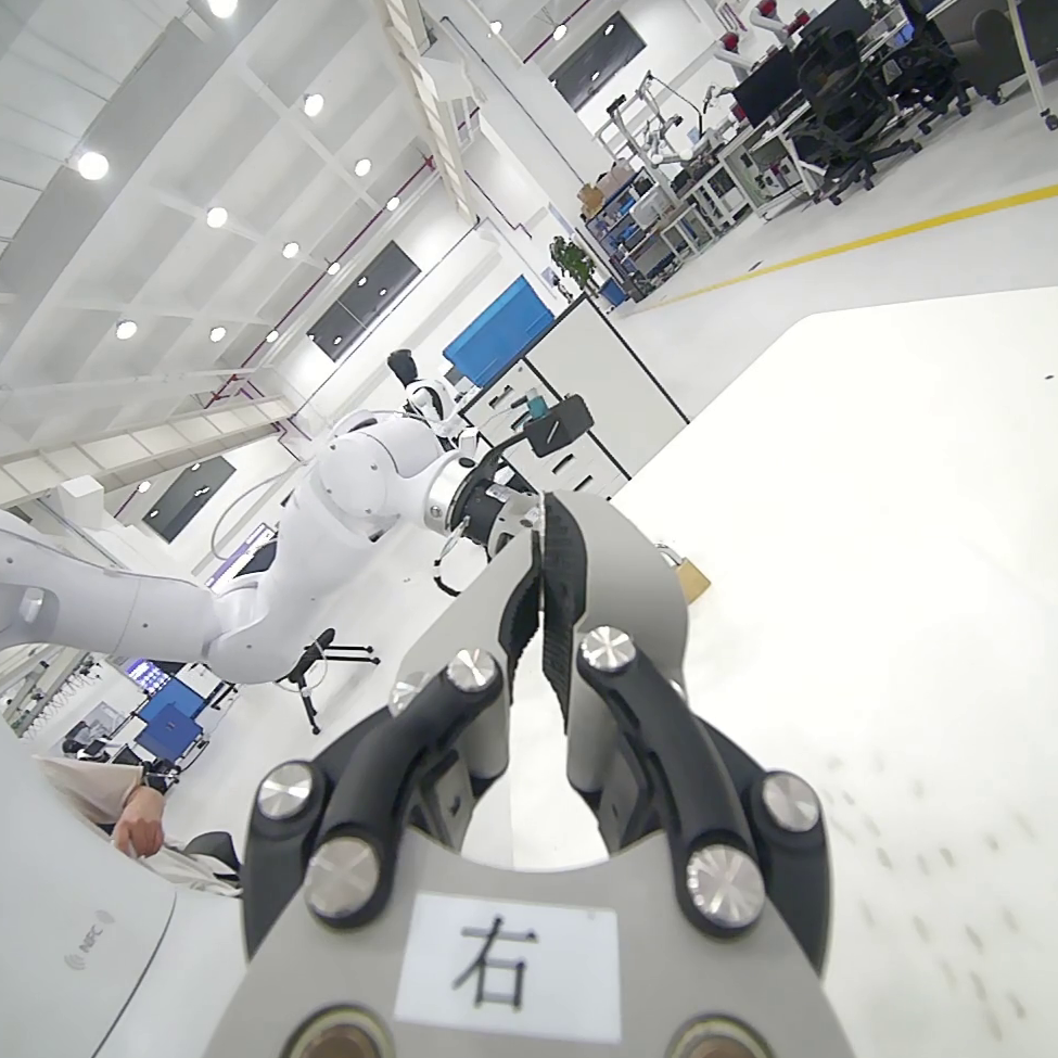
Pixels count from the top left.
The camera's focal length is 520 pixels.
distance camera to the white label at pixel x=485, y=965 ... 5.2 centimeters.
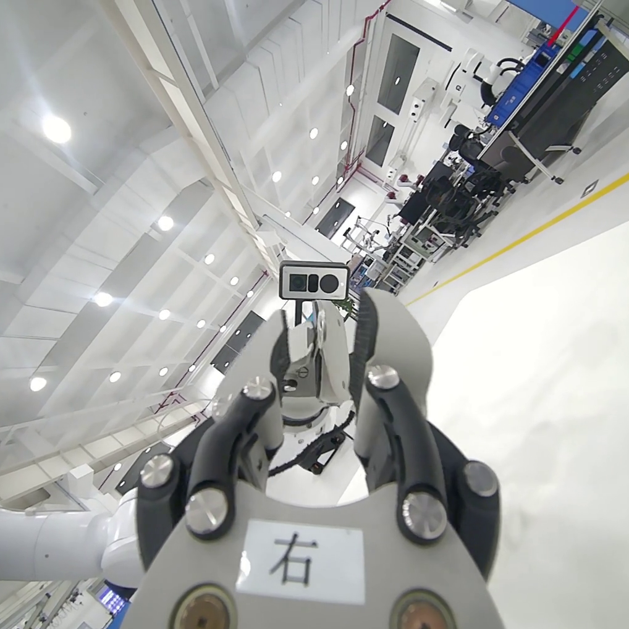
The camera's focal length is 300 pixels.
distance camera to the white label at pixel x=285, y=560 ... 5.2 centimeters.
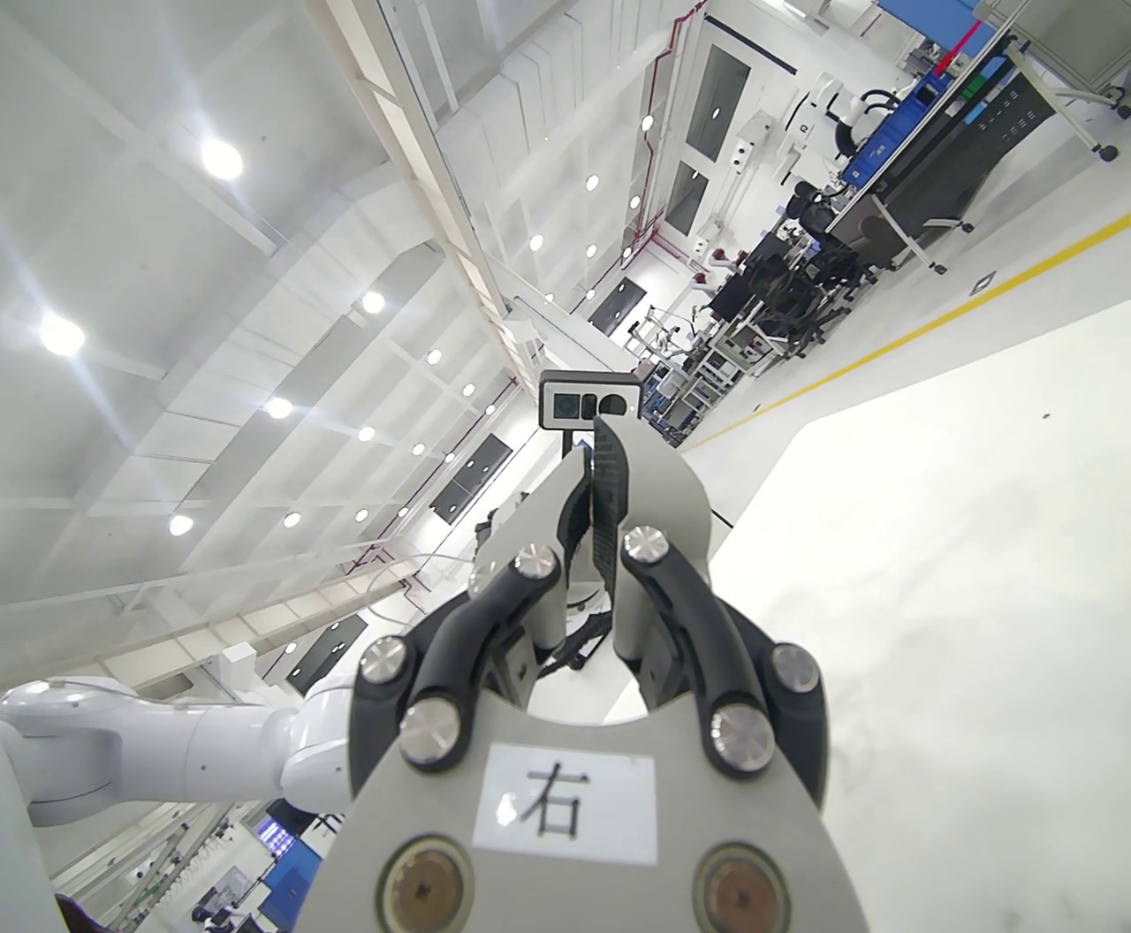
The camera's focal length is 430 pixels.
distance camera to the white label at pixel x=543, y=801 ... 5.2 centimeters.
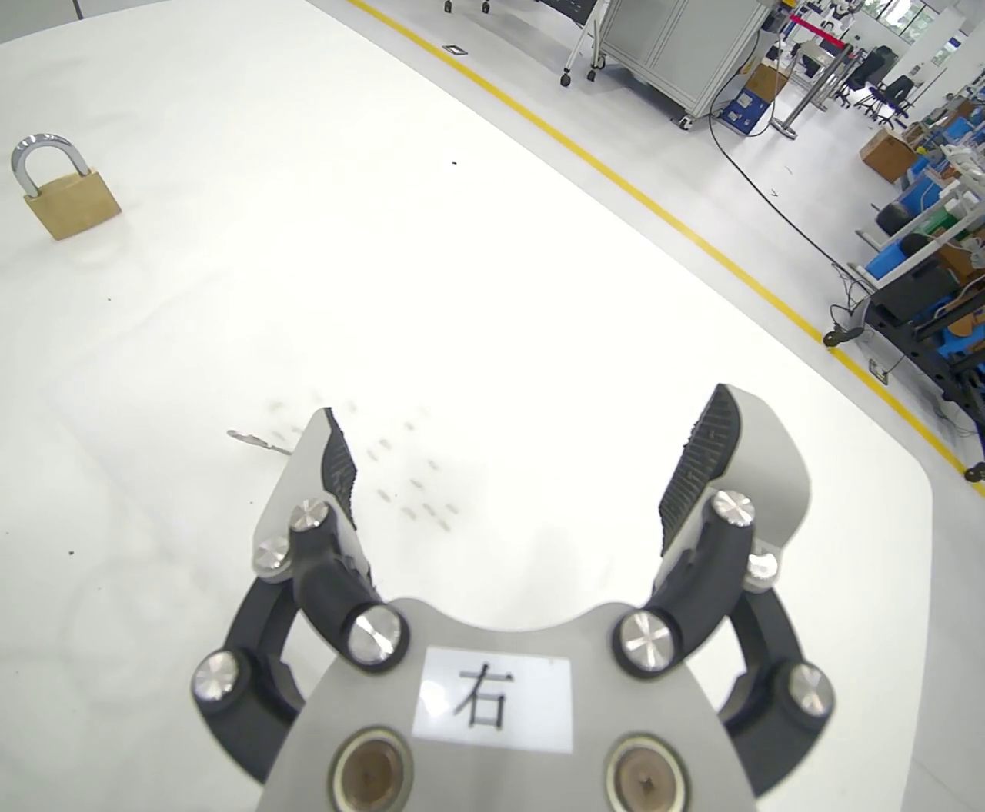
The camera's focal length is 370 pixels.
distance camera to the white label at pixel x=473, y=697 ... 5.1 centimeters.
